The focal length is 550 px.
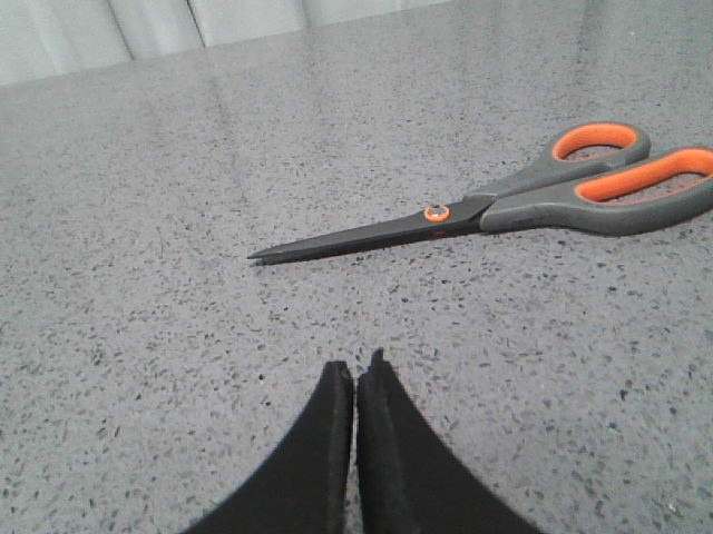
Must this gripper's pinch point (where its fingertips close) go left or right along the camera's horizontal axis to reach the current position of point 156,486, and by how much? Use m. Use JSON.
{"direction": "left", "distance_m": 0.055}

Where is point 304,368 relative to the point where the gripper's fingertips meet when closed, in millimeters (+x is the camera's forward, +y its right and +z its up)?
(65, -17, -8)

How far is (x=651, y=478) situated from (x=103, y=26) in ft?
1.849

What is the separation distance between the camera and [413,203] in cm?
25.6

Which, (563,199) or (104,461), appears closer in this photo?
(104,461)

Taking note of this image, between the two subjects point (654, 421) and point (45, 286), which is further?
point (45, 286)

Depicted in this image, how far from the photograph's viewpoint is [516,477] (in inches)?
5.55

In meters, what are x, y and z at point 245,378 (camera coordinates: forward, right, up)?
(0.182, -0.037, -0.044)

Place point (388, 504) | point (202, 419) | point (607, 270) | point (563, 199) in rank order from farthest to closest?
point (563, 199) → point (607, 270) → point (202, 419) → point (388, 504)

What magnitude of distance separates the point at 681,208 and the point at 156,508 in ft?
0.673

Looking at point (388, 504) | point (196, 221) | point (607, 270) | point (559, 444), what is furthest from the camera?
point (196, 221)

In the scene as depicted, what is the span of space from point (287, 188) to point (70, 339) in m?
0.123

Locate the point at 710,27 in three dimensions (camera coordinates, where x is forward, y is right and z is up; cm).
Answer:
(38.2, 24.3, 15.0)

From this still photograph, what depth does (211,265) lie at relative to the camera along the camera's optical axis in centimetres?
23.9

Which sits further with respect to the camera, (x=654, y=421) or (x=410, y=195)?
(x=410, y=195)

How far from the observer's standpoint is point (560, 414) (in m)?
0.153

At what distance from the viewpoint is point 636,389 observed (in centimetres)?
15.6

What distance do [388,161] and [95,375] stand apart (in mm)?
172

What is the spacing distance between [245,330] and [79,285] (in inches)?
3.60

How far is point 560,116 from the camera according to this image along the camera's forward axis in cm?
30.6

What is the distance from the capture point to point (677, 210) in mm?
210

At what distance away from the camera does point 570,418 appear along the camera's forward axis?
0.499 ft

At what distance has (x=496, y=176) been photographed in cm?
26.5

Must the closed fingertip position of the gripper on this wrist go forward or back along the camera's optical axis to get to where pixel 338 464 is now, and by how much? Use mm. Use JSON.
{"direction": "back", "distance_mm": 41}

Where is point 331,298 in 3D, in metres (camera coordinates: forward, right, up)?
(0.208, -0.010, -0.020)

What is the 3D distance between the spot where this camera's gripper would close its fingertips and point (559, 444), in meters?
0.065
